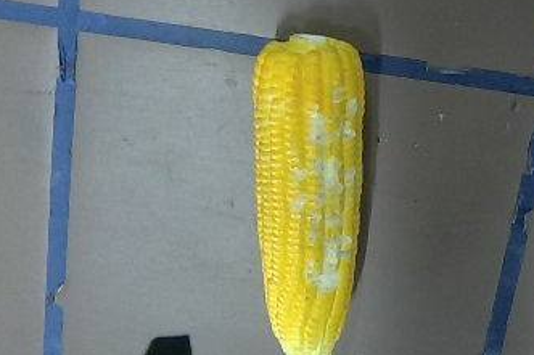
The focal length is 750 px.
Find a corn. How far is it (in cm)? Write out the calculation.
Pixel: (308, 81)
Opposite edges: (258, 210), (357, 210)
Span in pixels = 357 − 258 = 99 px
True span ≈ 4.6 cm
Depth = focal length × true span / span in pixels = 750 × 4.6 / 99 = 34.8 cm
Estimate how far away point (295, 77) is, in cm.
32.2
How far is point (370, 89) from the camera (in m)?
0.372
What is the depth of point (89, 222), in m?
0.392
